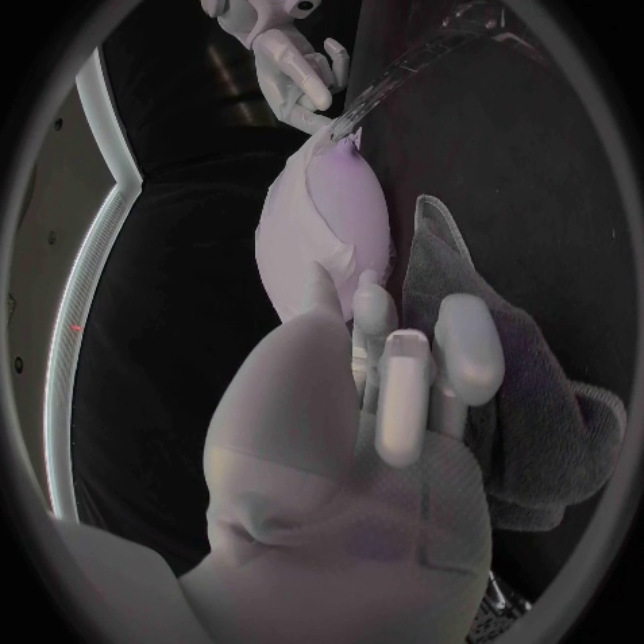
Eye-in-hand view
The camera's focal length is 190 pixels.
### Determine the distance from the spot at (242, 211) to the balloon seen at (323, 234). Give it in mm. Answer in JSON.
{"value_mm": 965}

